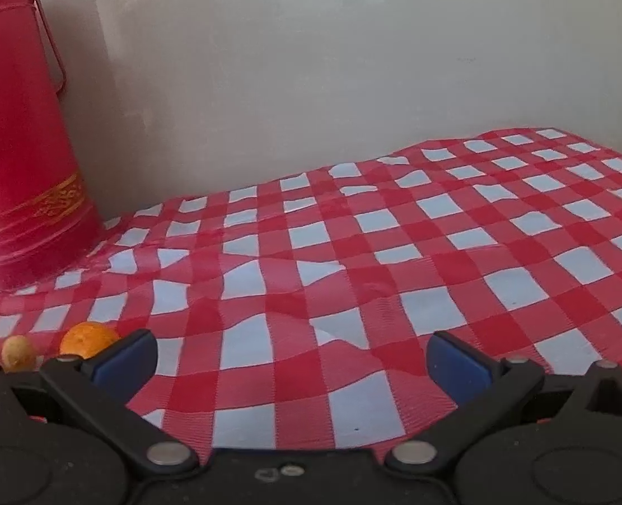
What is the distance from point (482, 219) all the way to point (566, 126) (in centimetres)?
33.6

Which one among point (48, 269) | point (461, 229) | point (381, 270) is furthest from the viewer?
point (48, 269)

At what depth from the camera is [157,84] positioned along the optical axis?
0.415m

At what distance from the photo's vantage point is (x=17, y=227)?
0.317 m

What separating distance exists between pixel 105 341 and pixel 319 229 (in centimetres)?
18.8

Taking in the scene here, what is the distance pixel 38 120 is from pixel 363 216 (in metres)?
0.311

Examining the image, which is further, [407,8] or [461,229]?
[407,8]

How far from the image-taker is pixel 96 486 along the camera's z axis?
0.046 metres

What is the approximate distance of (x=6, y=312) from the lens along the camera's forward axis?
0.299 meters

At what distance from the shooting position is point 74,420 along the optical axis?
6.8 cm

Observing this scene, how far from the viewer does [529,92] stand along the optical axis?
46.8 centimetres

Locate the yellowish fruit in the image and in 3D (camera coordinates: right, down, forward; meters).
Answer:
[18, 352], at (-0.192, 0.069, 0.221)

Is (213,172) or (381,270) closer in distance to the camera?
(381,270)

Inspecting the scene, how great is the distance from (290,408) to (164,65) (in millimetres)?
386

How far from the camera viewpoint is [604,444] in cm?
5.2

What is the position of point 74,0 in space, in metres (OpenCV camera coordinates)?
(-0.265, -0.284, 0.351)

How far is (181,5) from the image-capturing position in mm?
379

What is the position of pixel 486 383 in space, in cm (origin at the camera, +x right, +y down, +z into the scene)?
(4.4, 3.3, 9.4)
